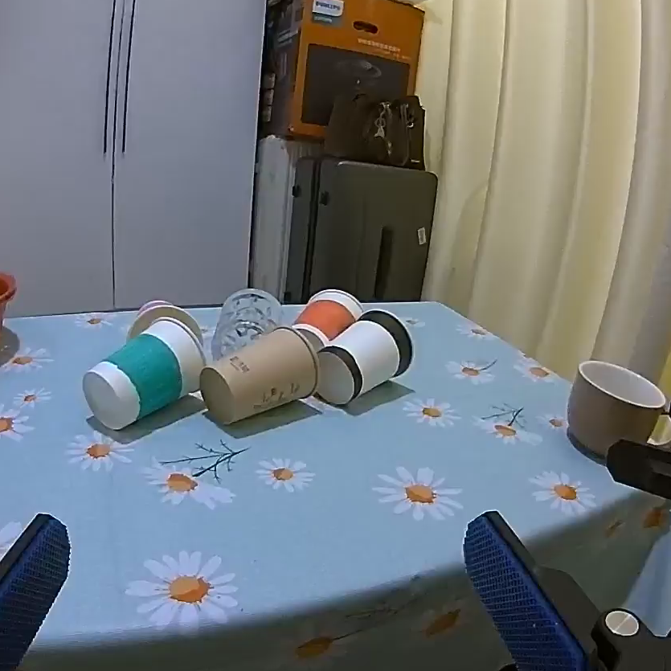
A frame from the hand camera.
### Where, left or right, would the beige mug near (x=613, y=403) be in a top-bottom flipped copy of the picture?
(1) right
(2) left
1

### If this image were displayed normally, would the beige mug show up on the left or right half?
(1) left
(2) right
2

